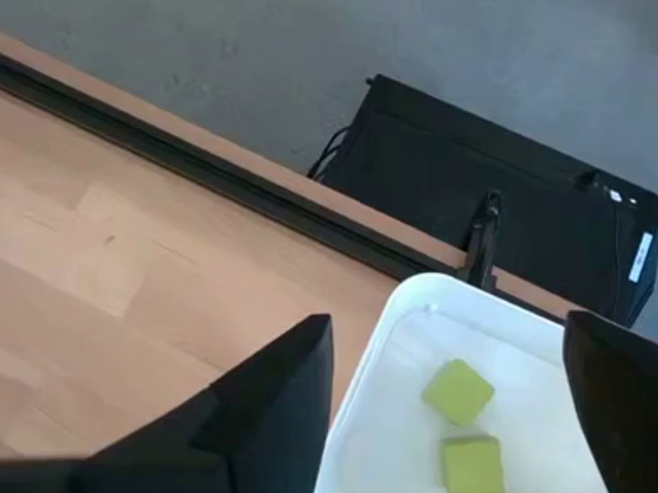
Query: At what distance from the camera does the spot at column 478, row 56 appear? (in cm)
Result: 133.2 cm.
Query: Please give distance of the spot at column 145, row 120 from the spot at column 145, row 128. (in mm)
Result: 16 mm.
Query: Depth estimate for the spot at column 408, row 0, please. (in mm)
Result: 1381 mm.
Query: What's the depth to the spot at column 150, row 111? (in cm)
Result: 40.5 cm.
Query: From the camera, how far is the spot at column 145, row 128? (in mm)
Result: 386 mm.
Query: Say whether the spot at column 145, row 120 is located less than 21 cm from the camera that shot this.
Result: No.
